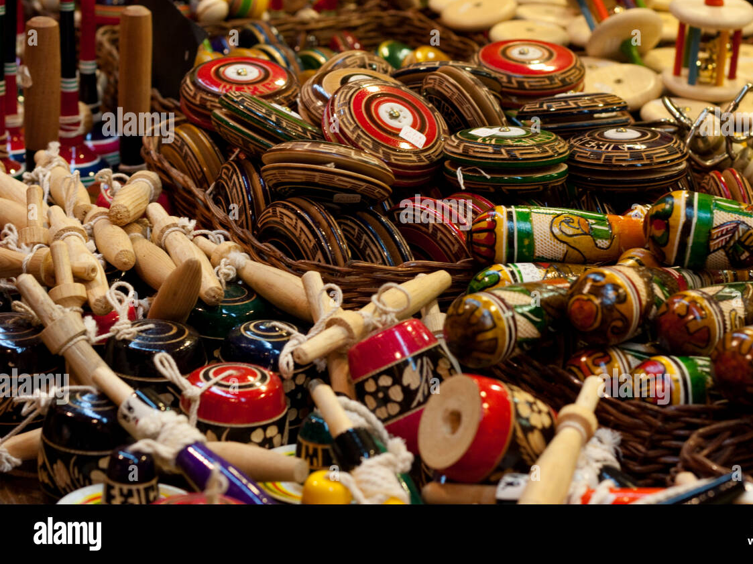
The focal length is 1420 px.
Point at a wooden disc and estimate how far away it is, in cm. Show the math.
Position in the image: (532, 66)
Edge pixels: (476, 57), (583, 75)
Size in the image = √((583 − 476)² + (75 − 57)²) = 109 px
True size ≈ 6.8 cm
Depth = focal length × true size / size in the image = 1420 × 6.8 / 109 = 88.6 cm
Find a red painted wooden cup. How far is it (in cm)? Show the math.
Position in the image: (482, 429)
Edge pixels: (418, 434), (555, 424)
Size in the image = √((555 − 418)² + (434 − 424)²) = 137 px
True size ≈ 5.6 cm
Depth = focal length × true size / size in the image = 1420 × 5.6 / 137 = 58.0 cm
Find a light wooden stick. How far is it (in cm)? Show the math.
Position in the image: (355, 319)
Edge pixels: (294, 358), (449, 276)
Size in the image = √((449 − 294)² + (358 − 276)²) = 175 px
True size ≈ 8.0 cm
Depth = focal length × true size / size in the image = 1420 × 8.0 / 175 = 64.9 cm
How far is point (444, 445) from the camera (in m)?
0.573
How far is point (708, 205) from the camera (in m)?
0.660
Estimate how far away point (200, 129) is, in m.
0.832
